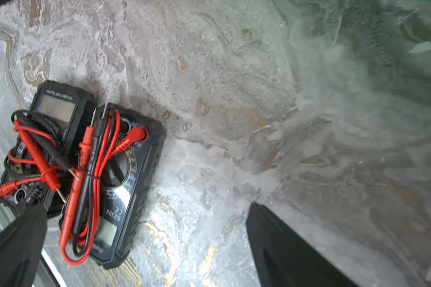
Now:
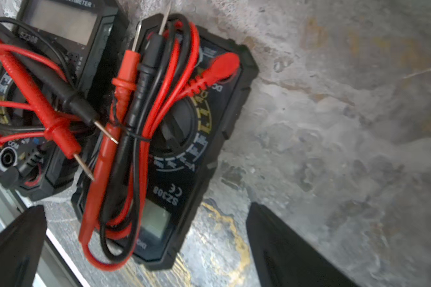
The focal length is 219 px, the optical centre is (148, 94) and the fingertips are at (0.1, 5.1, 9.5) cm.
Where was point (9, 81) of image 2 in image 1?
[24, 146]
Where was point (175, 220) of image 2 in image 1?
[119, 231]
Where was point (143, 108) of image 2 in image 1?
[94, 160]
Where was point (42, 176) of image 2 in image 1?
[40, 206]
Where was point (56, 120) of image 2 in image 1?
[48, 169]
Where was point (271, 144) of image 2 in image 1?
[185, 179]
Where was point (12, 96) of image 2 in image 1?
[25, 155]
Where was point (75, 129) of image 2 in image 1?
[60, 174]
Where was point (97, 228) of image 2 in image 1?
[71, 237]
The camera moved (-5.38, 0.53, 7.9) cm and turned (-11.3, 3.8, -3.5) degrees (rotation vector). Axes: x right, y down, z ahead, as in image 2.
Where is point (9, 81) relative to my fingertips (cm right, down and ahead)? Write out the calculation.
Match in image 1: (24, 146)
Lens distortion: small, but non-square pixels can throw off triangulation
Depth by eye ≈ 12.4 cm
Right of the camera = (x - centre x) × depth / focal length = (9 - 148) × 12.4 / 219 = -7.9 cm
Down from the camera = (y - centre y) × depth / focal length = (81 - 94) × 12.4 / 219 = -0.7 cm
Offset = (right, down, depth) - fingertips = (-7.9, -0.7, 12.4) - (0.1, 5.1, 9.5) = (-8.0, -5.8, 2.9) cm
Between the fingers? no
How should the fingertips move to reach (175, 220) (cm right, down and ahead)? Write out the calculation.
Match in image 1: (119, 231)
Lens distortion: small
With the camera's turn undone = (119, 231) rotated by (11.3, -3.8, 3.5) degrees = (101, 176)
Disparity in x = 101 - 175 = -74 px
Pixels from centre = 101 - 148 = -47 px
Depth = (focal length × move right - pixels from centre × move ahead) / disparity = (219 × (-5.38) - (-47) × 7.9) / (-74) = (-1178.22 - (-371.3)) / (-74) = -806.92 / (-74) = 10.9 cm
Right of the camera ≈ 1.4 cm
Down from the camera ≈ 5.9 cm
Offset = (right, down, depth) - fingertips = (1.4, 5.9, 10.9) - (0.1, 5.1, 9.5) = (1.3, 0.8, 1.4) cm
Between the fingers? maybe
